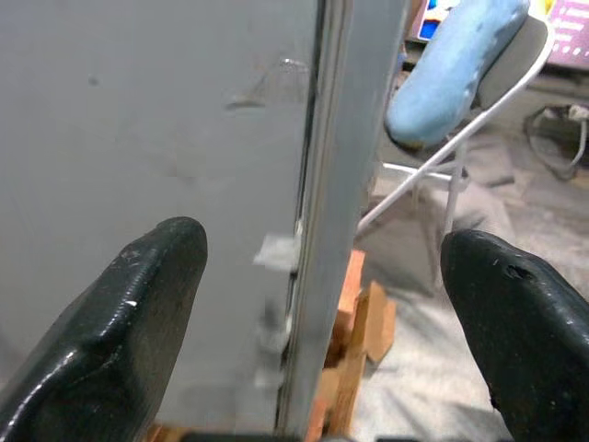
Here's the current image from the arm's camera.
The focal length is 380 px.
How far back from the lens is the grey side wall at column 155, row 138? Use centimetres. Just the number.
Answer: 24.1
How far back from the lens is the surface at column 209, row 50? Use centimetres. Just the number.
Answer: 19.8
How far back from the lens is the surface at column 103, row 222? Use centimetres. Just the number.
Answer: 30.3
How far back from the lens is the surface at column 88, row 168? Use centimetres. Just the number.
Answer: 26.9
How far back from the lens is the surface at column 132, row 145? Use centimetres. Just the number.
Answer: 24.9
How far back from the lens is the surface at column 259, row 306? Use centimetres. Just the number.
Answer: 33.3
